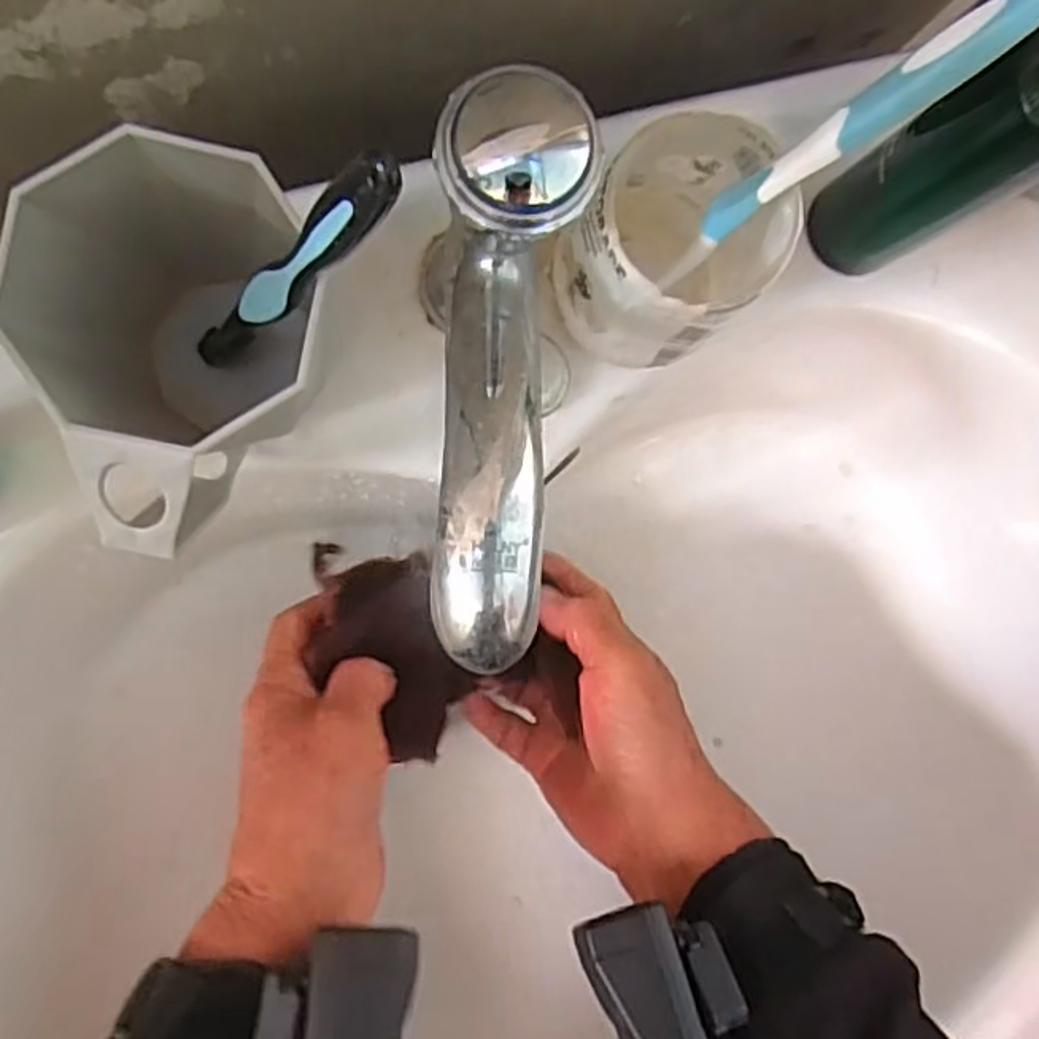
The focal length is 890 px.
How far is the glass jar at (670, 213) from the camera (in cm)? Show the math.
Edges: (573, 340), (775, 140)
True size ≈ 10.2 cm
Apparent size = √((775 - 573)² + (340 - 140)²) = 284 px
Depth = focal length · true size / apparent size = 890 · 10.2 / 284 = 32.0 cm
